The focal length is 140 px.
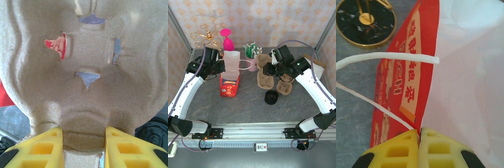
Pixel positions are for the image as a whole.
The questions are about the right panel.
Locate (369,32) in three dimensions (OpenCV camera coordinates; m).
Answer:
(-0.133, -0.137, 0.360)

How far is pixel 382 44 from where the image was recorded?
0.372 meters

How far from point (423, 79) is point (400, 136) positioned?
0.133 ft

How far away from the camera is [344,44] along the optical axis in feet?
1.173

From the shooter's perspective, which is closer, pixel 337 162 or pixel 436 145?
pixel 436 145

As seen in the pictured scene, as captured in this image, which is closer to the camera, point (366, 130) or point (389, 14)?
point (366, 130)

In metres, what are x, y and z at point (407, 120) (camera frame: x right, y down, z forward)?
(-0.010, 0.029, 0.110)

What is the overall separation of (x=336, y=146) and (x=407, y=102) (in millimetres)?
292

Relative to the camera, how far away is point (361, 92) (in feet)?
1.130

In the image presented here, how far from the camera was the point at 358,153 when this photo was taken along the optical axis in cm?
31.6

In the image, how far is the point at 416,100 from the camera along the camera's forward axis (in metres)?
0.102

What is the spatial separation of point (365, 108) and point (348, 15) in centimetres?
24.2

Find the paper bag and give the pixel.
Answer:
(473, 80)

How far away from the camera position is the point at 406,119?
111mm

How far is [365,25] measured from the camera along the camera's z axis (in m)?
0.361

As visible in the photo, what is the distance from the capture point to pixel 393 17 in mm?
384

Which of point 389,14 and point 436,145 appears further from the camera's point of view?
point 389,14

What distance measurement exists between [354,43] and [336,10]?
10.0 cm
